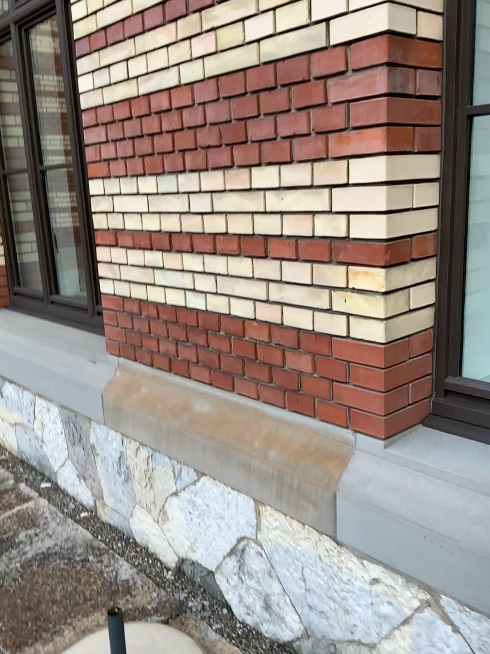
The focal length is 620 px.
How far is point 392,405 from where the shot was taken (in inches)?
71.0

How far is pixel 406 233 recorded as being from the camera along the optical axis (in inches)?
68.1

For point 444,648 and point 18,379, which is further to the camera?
point 18,379

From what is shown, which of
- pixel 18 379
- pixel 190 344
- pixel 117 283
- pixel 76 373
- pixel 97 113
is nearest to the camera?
pixel 190 344

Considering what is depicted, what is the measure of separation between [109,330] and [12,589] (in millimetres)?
1167

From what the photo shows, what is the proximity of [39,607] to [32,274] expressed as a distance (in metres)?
2.51

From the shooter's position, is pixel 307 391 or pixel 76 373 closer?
pixel 307 391

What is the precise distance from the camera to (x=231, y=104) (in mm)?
1969

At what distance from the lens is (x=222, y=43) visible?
1.94 m

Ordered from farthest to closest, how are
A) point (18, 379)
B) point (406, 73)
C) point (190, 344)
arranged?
point (18, 379) > point (190, 344) > point (406, 73)

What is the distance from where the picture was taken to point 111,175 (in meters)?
2.58

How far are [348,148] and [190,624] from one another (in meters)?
1.69

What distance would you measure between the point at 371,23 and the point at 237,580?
6.14 ft

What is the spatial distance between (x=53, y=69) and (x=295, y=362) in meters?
3.19

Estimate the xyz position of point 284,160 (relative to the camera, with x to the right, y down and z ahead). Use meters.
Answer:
(0.12, -0.49, 1.84)

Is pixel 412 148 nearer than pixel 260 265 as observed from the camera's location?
Yes

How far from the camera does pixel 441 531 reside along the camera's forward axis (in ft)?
5.11

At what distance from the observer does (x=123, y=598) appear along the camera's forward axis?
7.85 feet

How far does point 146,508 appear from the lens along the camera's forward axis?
265 cm

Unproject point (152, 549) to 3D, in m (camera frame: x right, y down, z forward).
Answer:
(-0.40, 0.97, 2.70)

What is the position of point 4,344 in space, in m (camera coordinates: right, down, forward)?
(-1.43, 0.10, 3.64)

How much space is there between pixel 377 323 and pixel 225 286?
63cm

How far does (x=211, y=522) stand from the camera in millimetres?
2349
